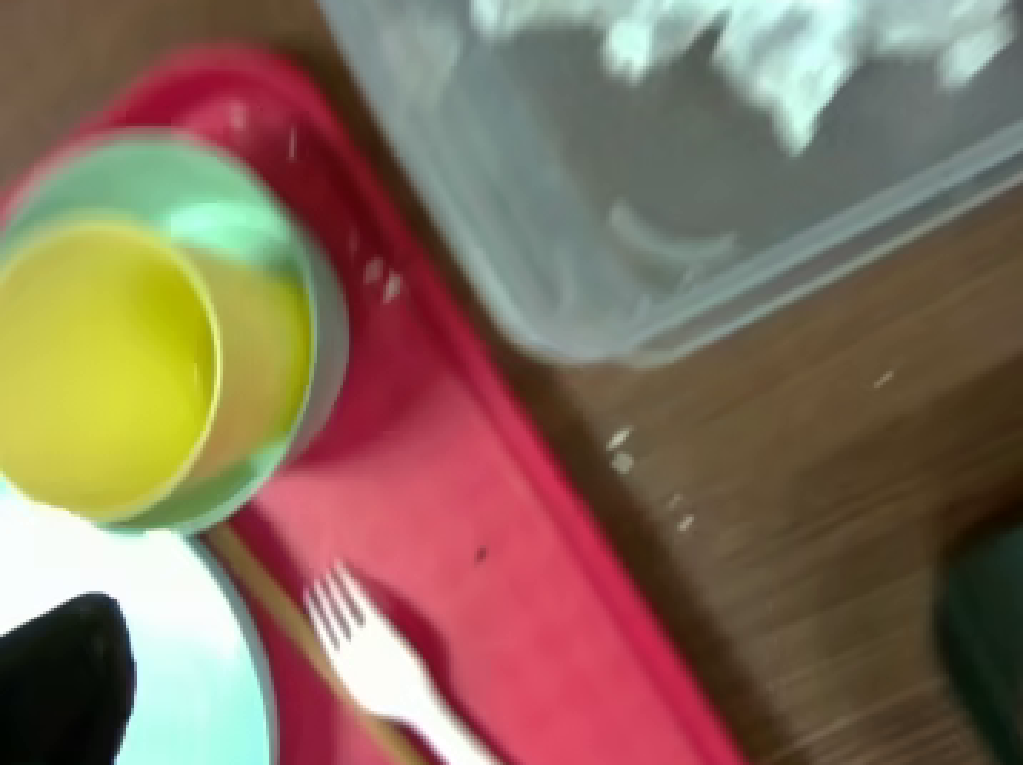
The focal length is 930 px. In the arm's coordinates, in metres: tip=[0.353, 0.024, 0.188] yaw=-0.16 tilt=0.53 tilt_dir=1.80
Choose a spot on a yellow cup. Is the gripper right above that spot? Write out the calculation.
Yellow cup: pixel (101, 366)
Where the gripper would land: (714, 453)
Gap right in the image ≈ -0.161 m
Gap up in the image ≈ 0.025 m
Image right, in the arm's axes = (cos(yaw), sin(yaw)) = (cos(-0.16), sin(-0.16)) = (0.987, -0.159)
Image up, in the arm's axes = (-sin(yaw), cos(yaw)) = (0.159, 0.987)
Move = gap right × image right + gap up × image up = -0.161 × (0.987, -0.159) + 0.025 × (0.159, 0.987) = (-0.155, 0.050) m
Goal = tip + move = (0.353, 0.024) + (-0.155, 0.050) = (0.198, 0.074) m
Distance to move = √((-0.155)² + 0.050²) = 0.163 m
Lined up (within 0.02 m)? 0.163 ≥ 0.02, so no
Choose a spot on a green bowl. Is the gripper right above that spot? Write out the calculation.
Green bowl: pixel (252, 229)
Where the gripper would land: (714, 453)
Gap right in the image ≈ -0.130 m
Gap up in the image ≈ 0.065 m
Image right, in the arm's axes = (cos(yaw), sin(yaw)) = (cos(-0.16), sin(-0.16)) = (0.987, -0.159)
Image up, in the arm's axes = (-sin(yaw), cos(yaw)) = (0.159, 0.987)
Move = gap right × image right + gap up × image up = -0.130 × (0.987, -0.159) + 0.065 × (0.159, 0.987) = (-0.118, 0.085) m
Goal = tip + move = (0.353, 0.024) + (-0.118, 0.085) = (0.235, 0.109) m
Distance to move = √((-0.118)² + 0.085²) = 0.145 m
Lined up (within 0.02 m)? 0.145 ≥ 0.02, so no
